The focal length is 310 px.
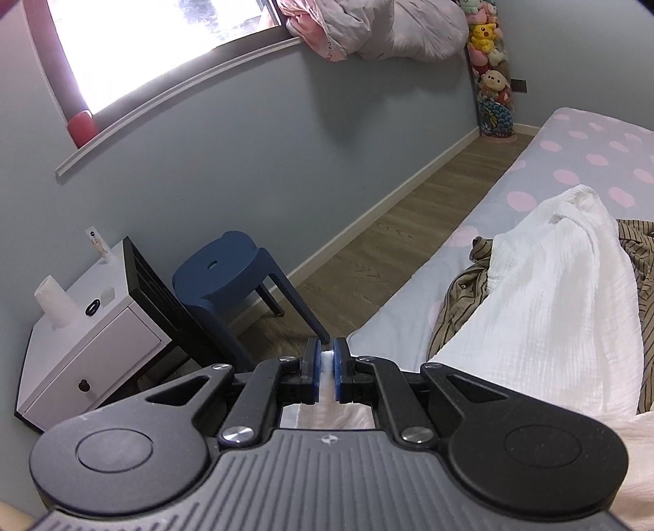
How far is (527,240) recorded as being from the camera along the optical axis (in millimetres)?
383

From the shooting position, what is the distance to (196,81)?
774mm

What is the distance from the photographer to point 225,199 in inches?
39.89

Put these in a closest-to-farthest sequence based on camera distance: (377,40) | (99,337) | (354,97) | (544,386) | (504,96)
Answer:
(544,386)
(99,337)
(377,40)
(354,97)
(504,96)

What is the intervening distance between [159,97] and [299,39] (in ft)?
1.83

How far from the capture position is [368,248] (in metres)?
1.38

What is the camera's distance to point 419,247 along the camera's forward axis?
1.28 meters

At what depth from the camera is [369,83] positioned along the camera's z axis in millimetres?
1176

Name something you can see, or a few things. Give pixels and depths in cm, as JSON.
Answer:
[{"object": "white crinkled garment", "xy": [544, 306], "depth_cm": 29.5}, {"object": "brown striped garment", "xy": [462, 302], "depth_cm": 37.7}, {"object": "blue stool", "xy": [233, 274], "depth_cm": 74.8}, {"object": "white nightstand", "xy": [94, 339], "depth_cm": 49.3}]

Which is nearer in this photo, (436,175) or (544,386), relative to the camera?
(544,386)

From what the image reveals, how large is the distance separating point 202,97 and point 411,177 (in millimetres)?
1153

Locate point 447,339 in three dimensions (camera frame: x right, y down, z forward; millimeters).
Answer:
(151, 88, 365)

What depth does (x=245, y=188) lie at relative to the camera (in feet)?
3.42

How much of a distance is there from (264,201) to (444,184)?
3.322 feet

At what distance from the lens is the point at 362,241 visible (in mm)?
1424

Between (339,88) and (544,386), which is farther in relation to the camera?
(339,88)

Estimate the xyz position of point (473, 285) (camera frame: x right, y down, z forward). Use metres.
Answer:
(0.200, 0.020, 0.393)

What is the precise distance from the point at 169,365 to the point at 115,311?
2.240 ft
